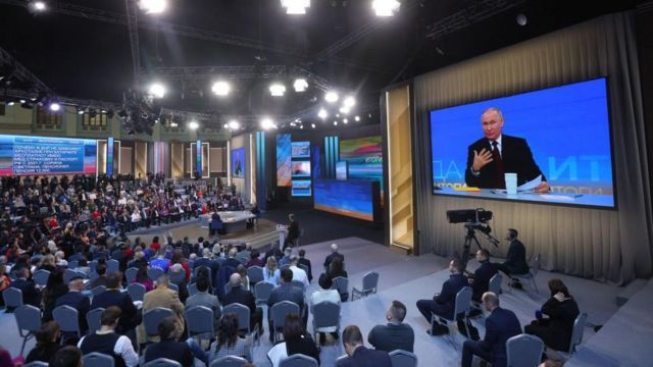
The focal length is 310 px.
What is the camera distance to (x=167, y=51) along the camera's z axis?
386 inches

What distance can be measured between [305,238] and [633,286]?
1011cm

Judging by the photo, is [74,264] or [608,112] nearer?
[608,112]

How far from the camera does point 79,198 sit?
15.8m

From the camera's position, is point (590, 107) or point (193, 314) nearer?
point (193, 314)

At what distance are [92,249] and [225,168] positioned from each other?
21434mm

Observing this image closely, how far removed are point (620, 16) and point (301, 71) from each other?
7.56m

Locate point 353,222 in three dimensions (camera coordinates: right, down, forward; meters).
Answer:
(1.42, 2.06, 16.14)

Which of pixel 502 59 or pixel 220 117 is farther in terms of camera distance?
pixel 220 117

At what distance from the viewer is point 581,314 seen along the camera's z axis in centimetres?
337

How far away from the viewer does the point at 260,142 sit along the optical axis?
21062 millimetres

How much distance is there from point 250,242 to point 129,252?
5703 millimetres

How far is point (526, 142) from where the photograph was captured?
698 centimetres

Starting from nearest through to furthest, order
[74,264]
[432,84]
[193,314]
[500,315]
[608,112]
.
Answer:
[500,315], [193,314], [608,112], [74,264], [432,84]

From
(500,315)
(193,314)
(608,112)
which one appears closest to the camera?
(500,315)

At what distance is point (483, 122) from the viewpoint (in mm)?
7816

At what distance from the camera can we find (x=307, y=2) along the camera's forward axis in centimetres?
544

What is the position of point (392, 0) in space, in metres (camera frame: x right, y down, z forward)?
(1.20, -3.33, 5.59)

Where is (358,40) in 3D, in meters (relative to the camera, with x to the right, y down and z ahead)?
(0.89, -3.96, 8.50)

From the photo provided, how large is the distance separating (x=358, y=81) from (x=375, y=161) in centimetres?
553

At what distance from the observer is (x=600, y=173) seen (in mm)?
5891

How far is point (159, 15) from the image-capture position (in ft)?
24.7

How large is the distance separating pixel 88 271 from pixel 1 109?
734 inches
